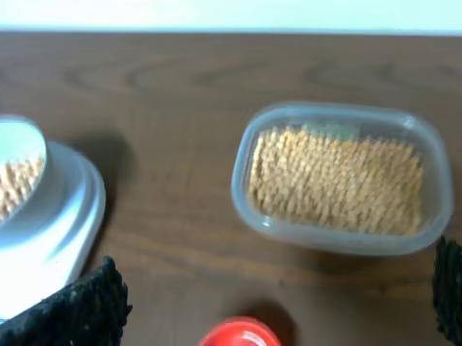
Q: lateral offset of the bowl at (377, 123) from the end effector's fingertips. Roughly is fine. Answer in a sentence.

Seen from the wrist camera, the bowl at (377, 123) is offset from the fingertips by 9cm to the right.

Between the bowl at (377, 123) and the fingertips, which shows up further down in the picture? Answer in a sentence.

The fingertips are further down in the picture.

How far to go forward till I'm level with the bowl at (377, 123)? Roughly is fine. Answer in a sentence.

Ignoring sideways offset, the bowl at (377, 123) is ahead of the fingertips along the gripper's pointing direction by 19cm.

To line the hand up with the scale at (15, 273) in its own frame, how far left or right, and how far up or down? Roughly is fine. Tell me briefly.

The gripper should go 21cm to the left and 11cm down.

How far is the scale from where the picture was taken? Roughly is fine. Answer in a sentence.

From the viewpoint of this photo, the scale is 26cm away.

